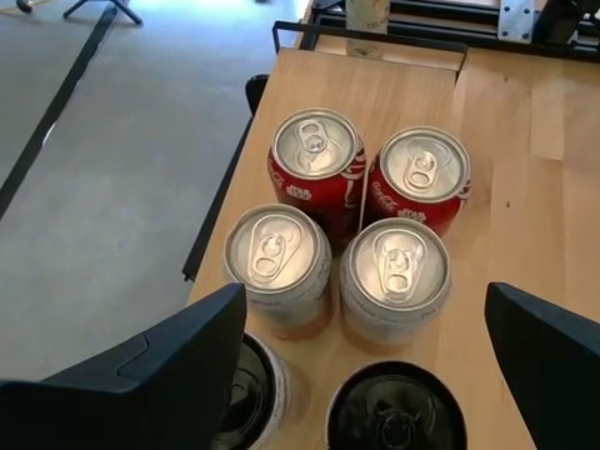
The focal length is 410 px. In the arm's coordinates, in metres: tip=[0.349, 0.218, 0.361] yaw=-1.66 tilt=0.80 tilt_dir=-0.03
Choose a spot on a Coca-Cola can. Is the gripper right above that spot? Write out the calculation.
Coca-Cola can: at (315, 158)
Where the gripper would land: (356, 392)
Error right in the image ≈ -0.022 m
Error up in the image ≈ 0.116 m
Image right, in the arm's axes = (cos(yaw), sin(yaw)) = (cos(-1.66), sin(-1.66)) = (-0.089, -0.996)
Image up, in the arm's axes = (-sin(yaw), cos(yaw)) = (0.996, -0.089)
Move = error right * image right + error up * image up = -0.022 * (-0.089, -0.996) + 0.116 * (0.996, -0.089) = (0.117, 0.012) m
New position = tip + move = (0.349, 0.218) + (0.117, 0.012) = (0.466, 0.230) m
Length of the move = sqrt(0.117^2 + 0.012^2) = 0.118 m
Lined up (within 0.02 m)? 0.118 >= 0.02, so no
